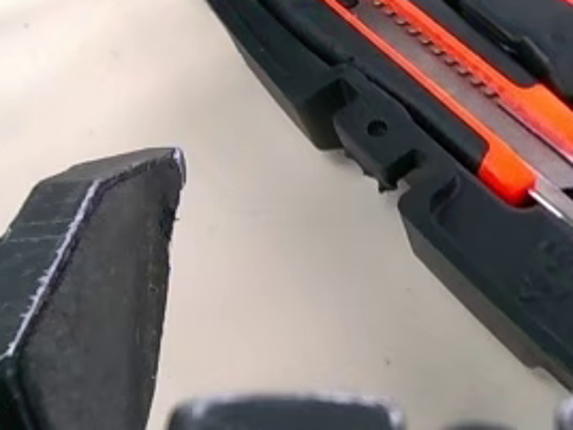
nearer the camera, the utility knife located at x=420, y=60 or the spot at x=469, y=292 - The spot at x=469, y=292.
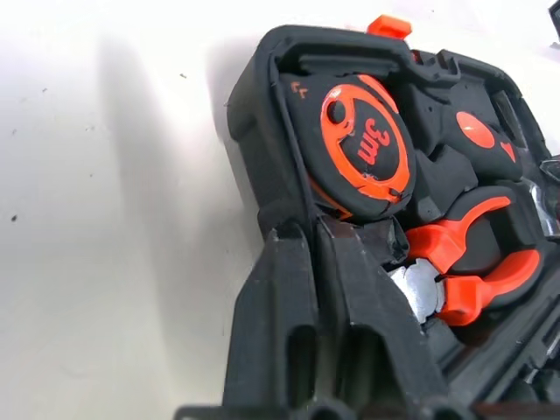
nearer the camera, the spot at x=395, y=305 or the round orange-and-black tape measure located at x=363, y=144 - The spot at x=395, y=305.
